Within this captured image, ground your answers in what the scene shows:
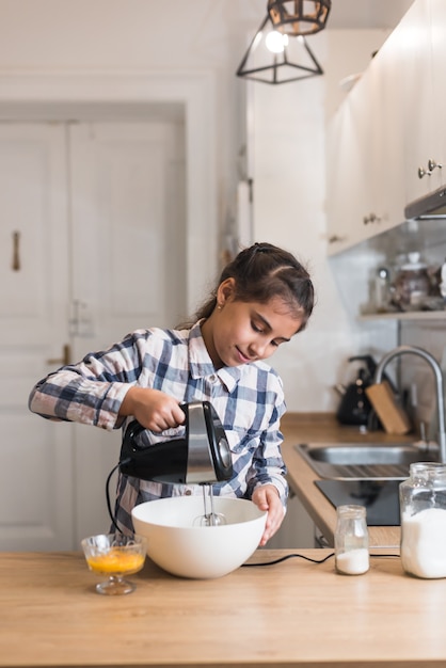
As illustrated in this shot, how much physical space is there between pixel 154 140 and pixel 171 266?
0.56m

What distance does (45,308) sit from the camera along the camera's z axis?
12.7ft

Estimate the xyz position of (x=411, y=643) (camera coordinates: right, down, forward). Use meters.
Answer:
(0.23, 0.38, 1.09)

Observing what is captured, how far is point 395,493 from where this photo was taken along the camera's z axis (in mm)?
2273

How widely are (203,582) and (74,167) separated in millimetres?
2812

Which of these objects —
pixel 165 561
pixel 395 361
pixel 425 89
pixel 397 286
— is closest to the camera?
pixel 165 561

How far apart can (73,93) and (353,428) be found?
172 cm

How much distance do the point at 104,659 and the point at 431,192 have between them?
4.13 feet

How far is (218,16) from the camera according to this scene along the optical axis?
3566mm

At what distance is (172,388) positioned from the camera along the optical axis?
5.61 feet

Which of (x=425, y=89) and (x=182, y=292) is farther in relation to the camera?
(x=182, y=292)

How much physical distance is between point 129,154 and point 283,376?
124 centimetres

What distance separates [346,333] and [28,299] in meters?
1.41

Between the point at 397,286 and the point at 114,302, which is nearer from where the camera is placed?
the point at 397,286

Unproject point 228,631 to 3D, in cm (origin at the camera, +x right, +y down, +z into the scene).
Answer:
(1, 38, 113)

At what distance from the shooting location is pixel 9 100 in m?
3.53

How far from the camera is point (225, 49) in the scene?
11.8 ft

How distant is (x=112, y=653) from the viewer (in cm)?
106

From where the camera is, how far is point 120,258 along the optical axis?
388cm

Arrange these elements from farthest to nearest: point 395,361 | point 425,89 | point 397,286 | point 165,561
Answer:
point 395,361 → point 397,286 → point 425,89 → point 165,561

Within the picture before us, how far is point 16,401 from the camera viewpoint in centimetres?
379

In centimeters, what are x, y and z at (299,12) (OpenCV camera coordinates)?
(22, -91, 250)
